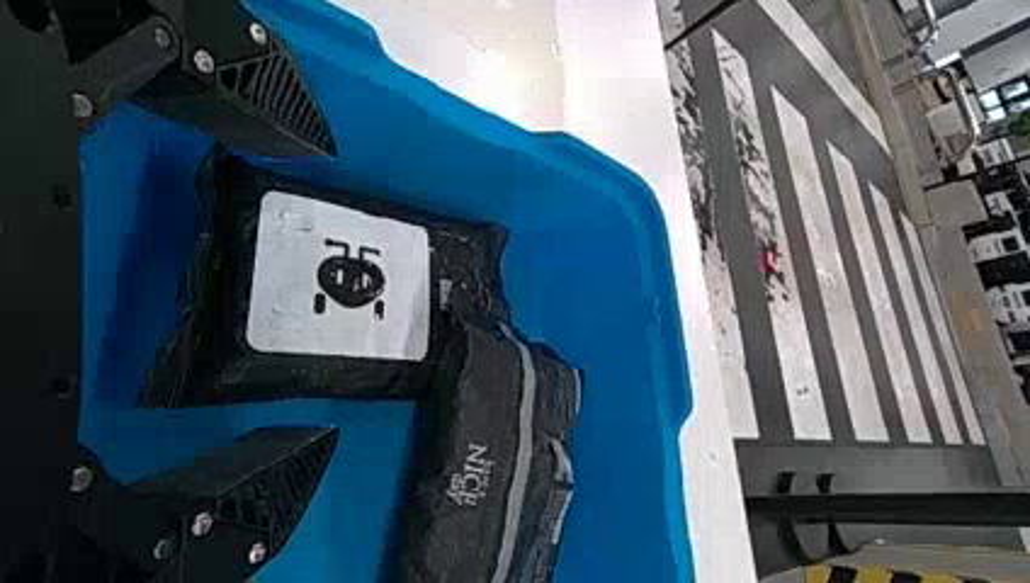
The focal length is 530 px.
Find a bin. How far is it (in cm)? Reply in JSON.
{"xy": [438, 156], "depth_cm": 21.7}
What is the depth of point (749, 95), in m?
3.050
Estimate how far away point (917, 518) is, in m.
1.128
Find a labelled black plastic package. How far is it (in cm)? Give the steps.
Position in the image: (331, 268)
Edge pixels: (185, 278), (441, 345)
Span in pixels = √((441 - 185)² + (345 - 278)²) = 265 px
Physical span ≈ 8.8 cm
Distance = focal length · physical span / span in pixels = 530 · 8.8 / 265 = 17.6 cm
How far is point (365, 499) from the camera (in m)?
0.204
